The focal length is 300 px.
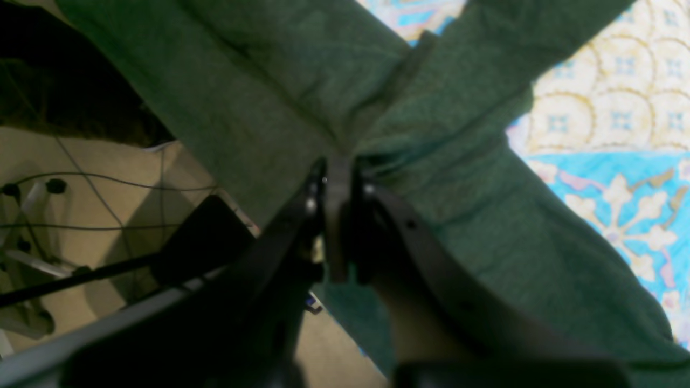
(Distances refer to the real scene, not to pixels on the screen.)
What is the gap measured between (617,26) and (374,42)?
12.3cm

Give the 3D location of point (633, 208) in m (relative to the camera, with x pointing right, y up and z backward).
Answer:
(0.148, -0.007, -0.150)

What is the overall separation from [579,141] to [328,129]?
0.134m

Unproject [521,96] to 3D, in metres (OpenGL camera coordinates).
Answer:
(0.087, 0.048, -0.146)

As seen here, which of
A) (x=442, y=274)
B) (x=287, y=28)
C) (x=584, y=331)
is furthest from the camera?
(x=287, y=28)

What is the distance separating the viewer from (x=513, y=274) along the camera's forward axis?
140 millimetres

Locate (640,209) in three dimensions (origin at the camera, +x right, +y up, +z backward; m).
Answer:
(0.151, -0.008, -0.149)

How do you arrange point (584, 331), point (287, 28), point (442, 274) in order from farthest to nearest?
point (287, 28) → point (584, 331) → point (442, 274)

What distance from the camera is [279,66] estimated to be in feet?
0.587

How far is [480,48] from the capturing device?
5.94 inches

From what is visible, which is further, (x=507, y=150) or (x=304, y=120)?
(x=304, y=120)

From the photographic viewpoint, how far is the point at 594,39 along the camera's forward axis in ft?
0.492

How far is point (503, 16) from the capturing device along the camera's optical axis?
0.503ft

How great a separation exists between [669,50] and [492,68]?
3.37 inches

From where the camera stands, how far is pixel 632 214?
150mm

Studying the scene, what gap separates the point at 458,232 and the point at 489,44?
9.8 cm

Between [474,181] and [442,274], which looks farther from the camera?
[474,181]

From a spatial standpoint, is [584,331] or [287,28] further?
[287,28]

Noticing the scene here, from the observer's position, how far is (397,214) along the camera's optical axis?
8.5cm

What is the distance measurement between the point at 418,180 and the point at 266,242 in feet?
0.282

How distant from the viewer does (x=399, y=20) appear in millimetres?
175

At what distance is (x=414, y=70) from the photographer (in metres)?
0.154
